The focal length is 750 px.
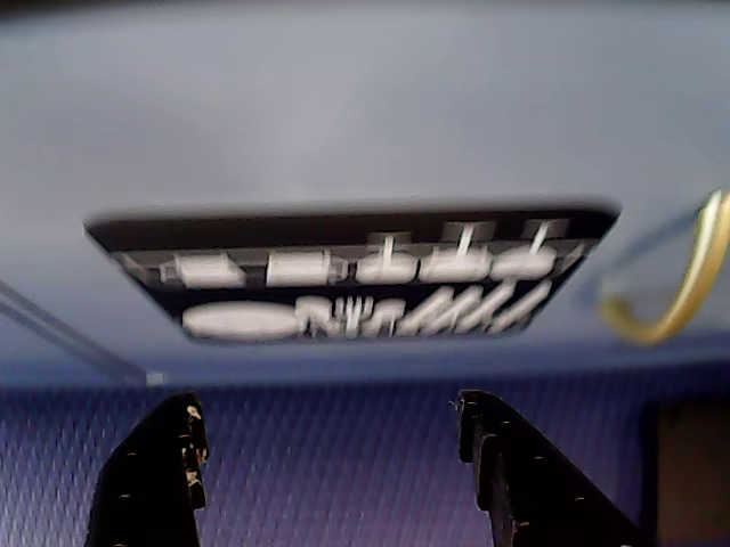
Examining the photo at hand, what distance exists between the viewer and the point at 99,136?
20.8cm
